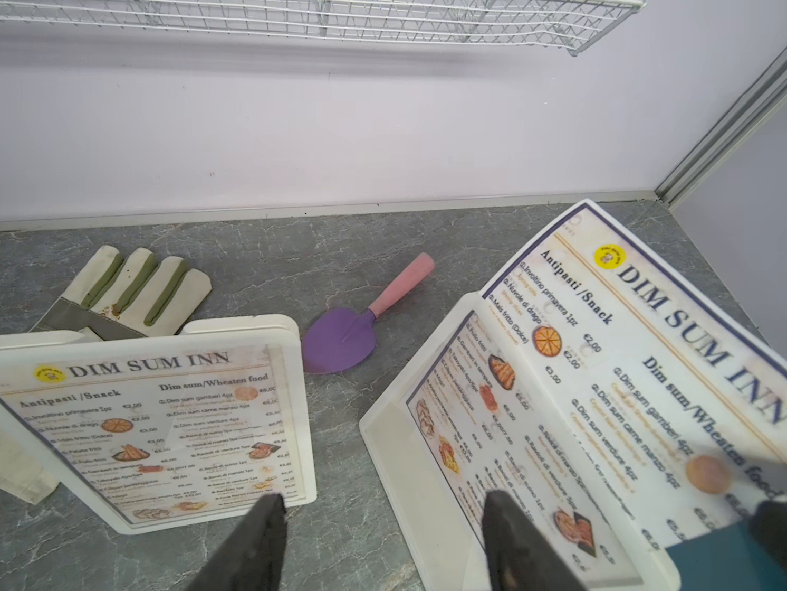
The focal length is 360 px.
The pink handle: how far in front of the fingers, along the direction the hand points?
37.2 centimetres
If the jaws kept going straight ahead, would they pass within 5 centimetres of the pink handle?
no
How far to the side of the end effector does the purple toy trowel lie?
4.5 centimetres left
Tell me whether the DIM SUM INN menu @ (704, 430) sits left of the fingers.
no
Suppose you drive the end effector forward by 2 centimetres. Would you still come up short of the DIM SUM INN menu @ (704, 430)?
yes
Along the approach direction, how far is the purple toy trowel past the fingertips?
30.3 centimetres
